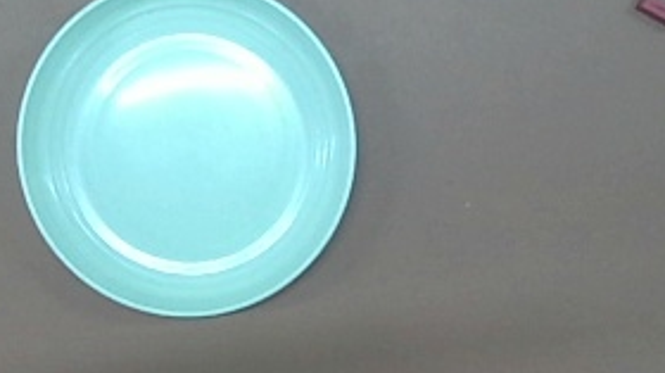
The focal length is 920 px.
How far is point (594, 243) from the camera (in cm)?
56.2
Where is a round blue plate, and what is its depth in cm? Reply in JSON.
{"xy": [184, 117], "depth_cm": 55.1}
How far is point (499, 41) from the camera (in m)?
0.546
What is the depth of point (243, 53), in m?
0.543
